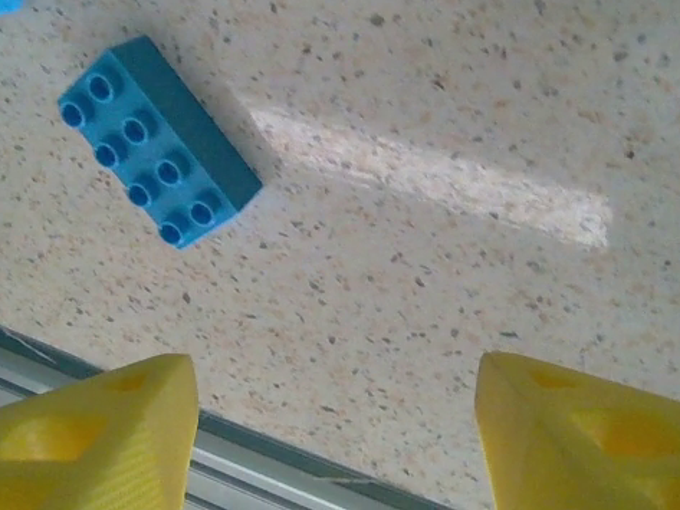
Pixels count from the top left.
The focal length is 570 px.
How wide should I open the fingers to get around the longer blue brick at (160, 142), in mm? 36mm
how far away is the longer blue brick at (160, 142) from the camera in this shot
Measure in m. 0.17m
